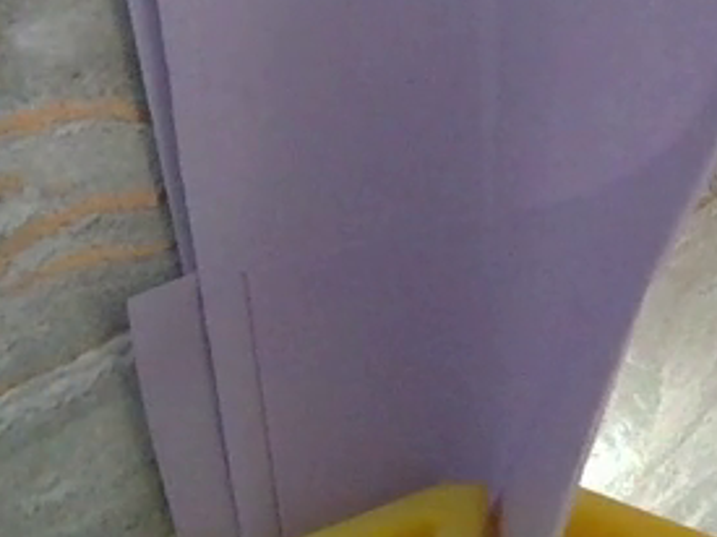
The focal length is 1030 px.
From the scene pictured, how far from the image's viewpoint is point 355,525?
0.08m

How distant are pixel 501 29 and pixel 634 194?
0.02 m

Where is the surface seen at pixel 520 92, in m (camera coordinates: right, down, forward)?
(0.017, -0.018, 0.103)

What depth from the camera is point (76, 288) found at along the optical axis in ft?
0.27

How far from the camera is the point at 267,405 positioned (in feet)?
0.30

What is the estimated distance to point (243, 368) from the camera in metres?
0.09

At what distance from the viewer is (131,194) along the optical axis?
8.5 cm

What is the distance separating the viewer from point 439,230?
98 mm

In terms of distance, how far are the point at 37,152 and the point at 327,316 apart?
2.8 cm

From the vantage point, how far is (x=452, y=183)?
99mm

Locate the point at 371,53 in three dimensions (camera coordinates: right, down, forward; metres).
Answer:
(0.001, -0.020, 0.093)

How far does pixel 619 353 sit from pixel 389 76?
0.04m

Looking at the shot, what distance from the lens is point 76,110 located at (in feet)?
0.27

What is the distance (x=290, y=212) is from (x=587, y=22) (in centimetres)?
4.1

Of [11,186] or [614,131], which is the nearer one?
[11,186]

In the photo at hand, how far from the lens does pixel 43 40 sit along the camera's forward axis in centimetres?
8.1

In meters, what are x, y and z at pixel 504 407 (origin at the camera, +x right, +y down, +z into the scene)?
(0.014, 0.013, 0.101)

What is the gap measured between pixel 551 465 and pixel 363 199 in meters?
0.03

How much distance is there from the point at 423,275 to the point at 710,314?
39 millimetres

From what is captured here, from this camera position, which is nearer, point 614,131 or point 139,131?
point 139,131

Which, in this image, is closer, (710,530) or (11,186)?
(11,186)
